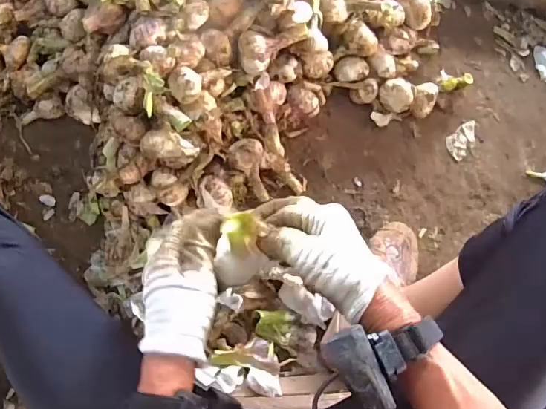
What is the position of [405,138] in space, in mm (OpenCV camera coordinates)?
(217, -113, 735)

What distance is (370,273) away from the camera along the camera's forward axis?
343 millimetres

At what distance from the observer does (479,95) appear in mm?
768

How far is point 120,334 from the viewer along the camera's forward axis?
378 mm

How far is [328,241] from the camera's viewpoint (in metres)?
0.354

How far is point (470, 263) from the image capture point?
44.2 centimetres

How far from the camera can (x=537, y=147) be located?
2.547ft

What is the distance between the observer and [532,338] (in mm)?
336

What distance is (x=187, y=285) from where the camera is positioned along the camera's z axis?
34.6cm

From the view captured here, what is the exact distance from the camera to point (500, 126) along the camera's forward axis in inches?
30.24
